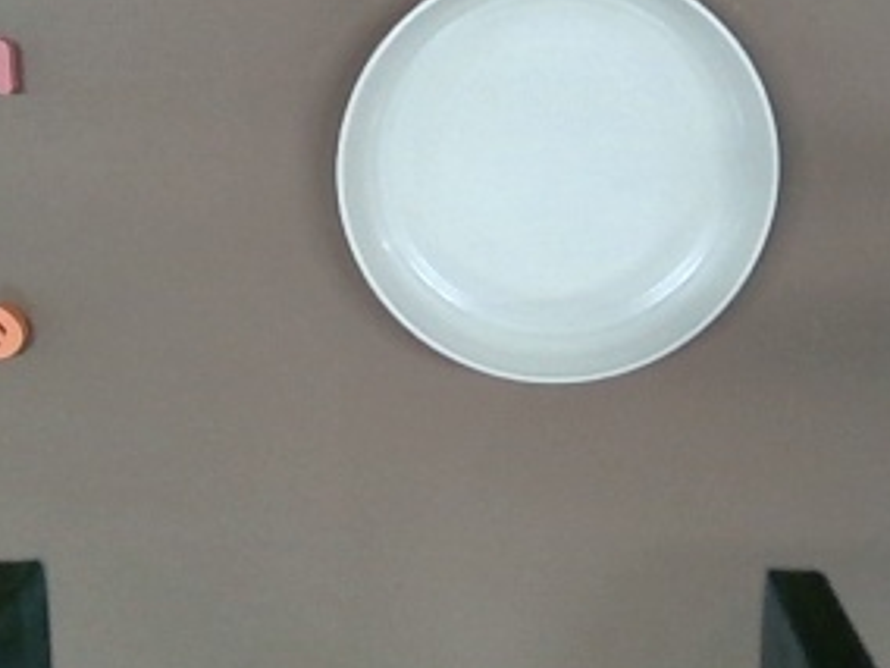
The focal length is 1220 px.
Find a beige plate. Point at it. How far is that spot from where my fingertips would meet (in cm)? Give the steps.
Where the fingertips would meet: pixel (416, 597), depth ≈ 16.4 cm
Beige plate: pixel (559, 170), depth ≈ 56.4 cm
Forward = object depth - fingertip depth = 56.4 - 16.4 = 40.0 cm
Right of the fingertips ≈ 4.0 cm
Down from the fingertips ≈ -5.3 cm
Total distance = √(forward² + right² + down²) = √(40.0² + 4.0² + (-5.3)²) = 40.5 cm
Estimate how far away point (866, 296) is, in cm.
58.3
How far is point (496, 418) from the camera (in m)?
0.600
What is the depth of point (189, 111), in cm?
56.3
